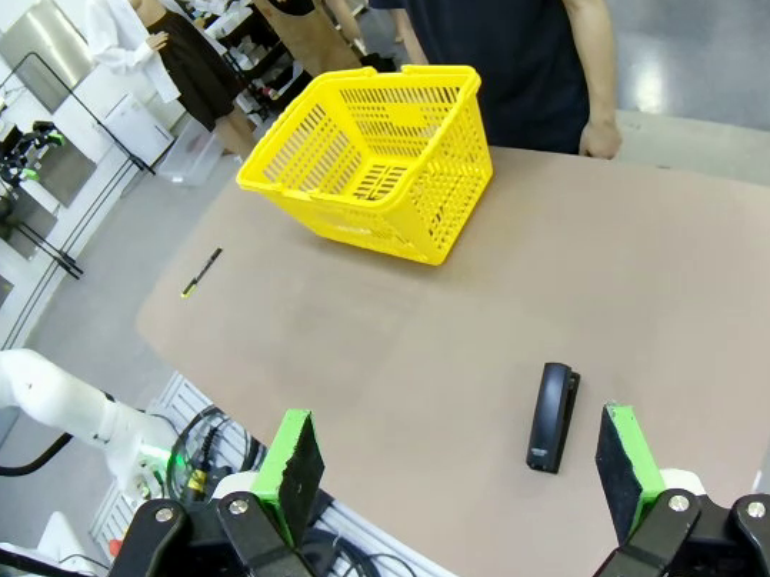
[request] If a slot were just wide enough for the yellow basket near column 377, row 159 to pass through, could the black stapler near column 559, row 387 pass through it too?
[reply] Yes
[request] Would it be a mistake to say the yellow basket near column 377, row 159 is smaller than the black stapler near column 559, row 387?
[reply] Yes
